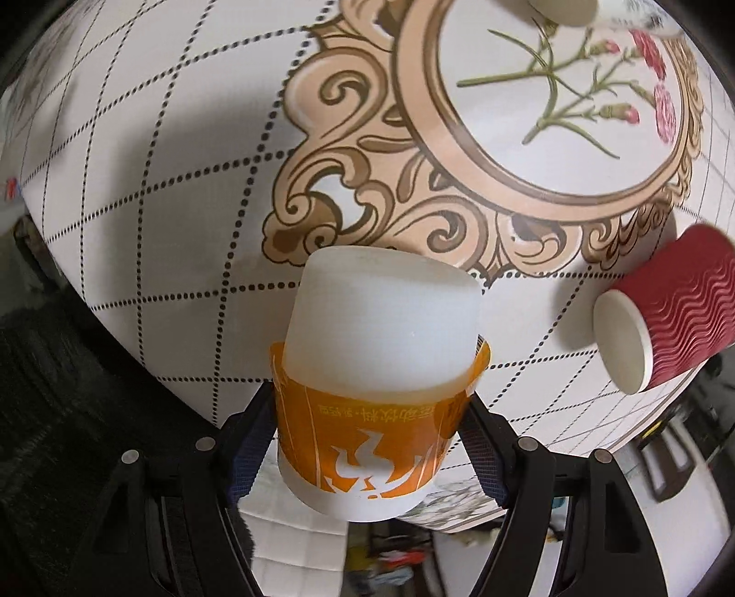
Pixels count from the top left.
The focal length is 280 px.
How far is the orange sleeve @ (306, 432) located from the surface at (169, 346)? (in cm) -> Going straight from the orange sleeve @ (306, 432) to the surface at (169, 346) covers 11.7 cm.
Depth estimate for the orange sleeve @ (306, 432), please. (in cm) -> The range from the camera to the orange sleeve @ (306, 432) is 7.9 cm.
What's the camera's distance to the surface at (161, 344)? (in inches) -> The surface at (161, 344) lies at roughly 5.5 in from the camera.
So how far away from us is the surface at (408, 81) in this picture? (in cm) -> Looking through the camera, the surface at (408, 81) is about 8.1 cm away.
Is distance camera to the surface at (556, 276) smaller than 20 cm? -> yes
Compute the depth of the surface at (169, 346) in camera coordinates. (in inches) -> The depth of the surface at (169, 346) is 5.5 in.
